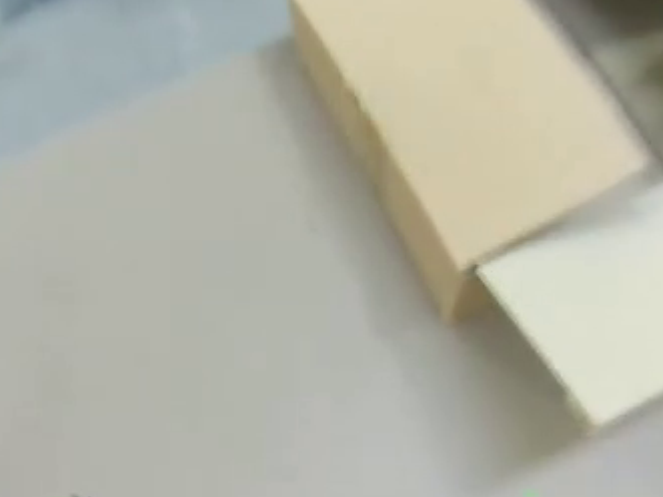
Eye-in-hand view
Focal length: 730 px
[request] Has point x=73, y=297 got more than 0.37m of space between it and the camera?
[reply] Yep.
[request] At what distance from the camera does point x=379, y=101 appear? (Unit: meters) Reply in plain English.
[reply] The distance from the camera to point x=379, y=101 is 0.442m.
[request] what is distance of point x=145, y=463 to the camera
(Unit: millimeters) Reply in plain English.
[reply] The range from the camera to point x=145, y=463 is 467mm.
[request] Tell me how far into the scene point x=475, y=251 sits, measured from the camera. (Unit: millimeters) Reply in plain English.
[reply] Relative to the camera, point x=475, y=251 sits at a depth of 400mm.
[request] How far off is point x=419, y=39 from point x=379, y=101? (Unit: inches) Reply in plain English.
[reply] The 3D distance between point x=379, y=101 and point x=419, y=39 comes to 2.0in.
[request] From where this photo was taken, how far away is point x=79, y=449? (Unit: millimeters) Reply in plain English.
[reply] In this image, the depth of point x=79, y=449 is roughly 473mm.
